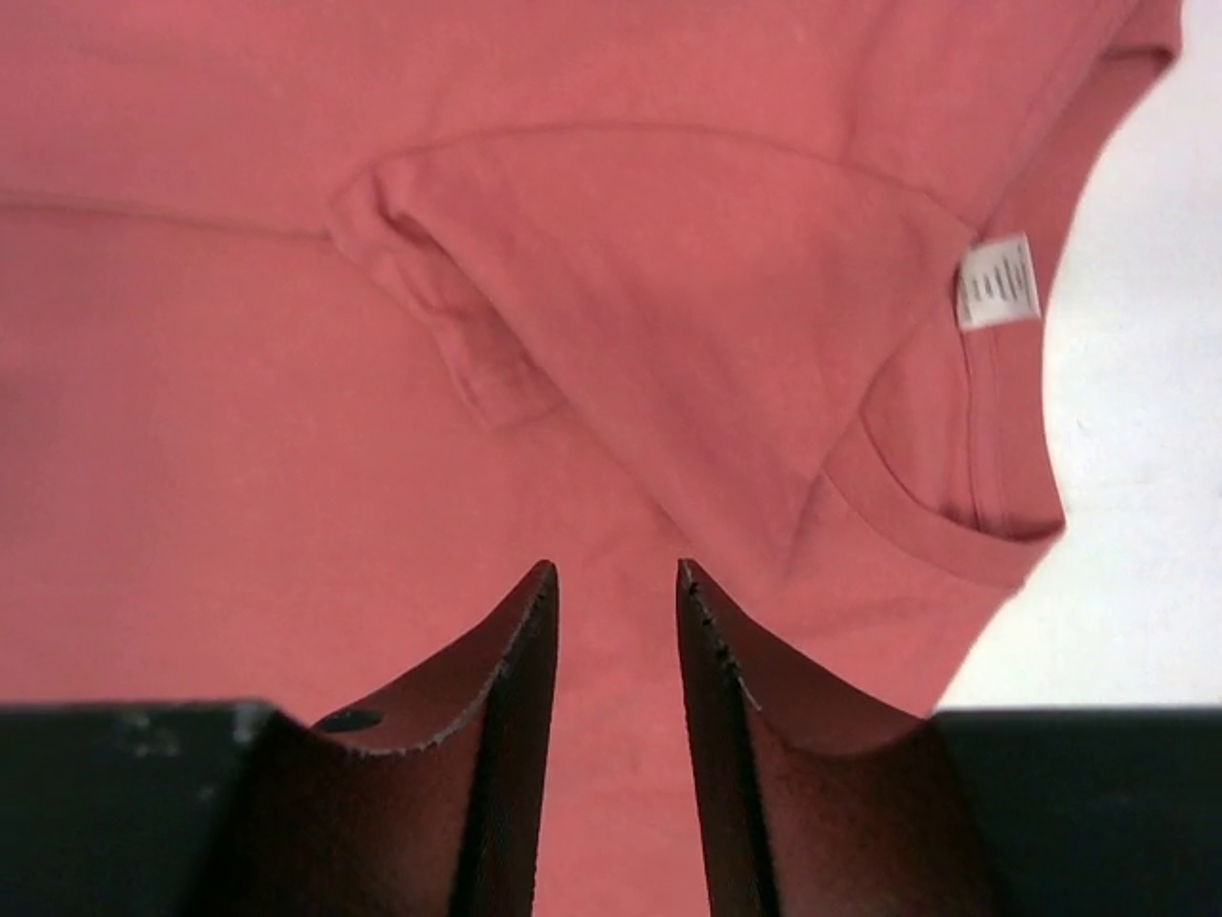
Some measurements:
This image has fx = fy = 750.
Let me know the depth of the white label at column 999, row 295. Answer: Approx. 23.7 cm.
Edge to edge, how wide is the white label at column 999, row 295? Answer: Approx. 2.4 cm.
